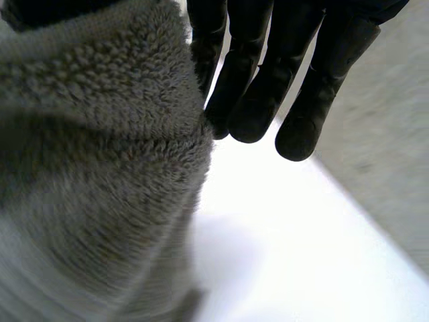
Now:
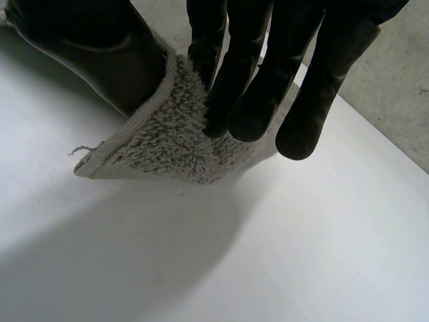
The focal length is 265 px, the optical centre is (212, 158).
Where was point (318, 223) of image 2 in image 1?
out of view
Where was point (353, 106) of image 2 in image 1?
[383, 233]
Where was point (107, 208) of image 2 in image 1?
out of view
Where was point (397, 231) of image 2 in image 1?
out of view
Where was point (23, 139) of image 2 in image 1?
out of view
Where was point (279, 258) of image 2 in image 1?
out of view
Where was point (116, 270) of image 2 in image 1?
out of view
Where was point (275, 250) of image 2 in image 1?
out of view
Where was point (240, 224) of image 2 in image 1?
out of view
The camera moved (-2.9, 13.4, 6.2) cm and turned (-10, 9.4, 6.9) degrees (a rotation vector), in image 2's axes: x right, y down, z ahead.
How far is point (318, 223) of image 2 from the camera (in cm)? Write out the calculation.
Match in image 1: out of view, so can't triangulate
Estimated depth ≈ 22.6 cm
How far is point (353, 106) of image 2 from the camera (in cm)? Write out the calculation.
Match in image 1: (383, 233)
Lens distortion: small
Corrected for the turn = (383, 233) rotated by (10, -9.4, -6.9) degrees = (328, 165)
Disparity in y = 165 - 106 = 59 px
Pixels from centre = 165 - 158 = 7 px
Depth = (focal length × move down - pixels from centre × move ahead) / disparity = (265 × 13.4 - 7 × 6.2) / 59 = (3551 - 43.4) / 59 = 3507.6 / 59 = 59.5 cm
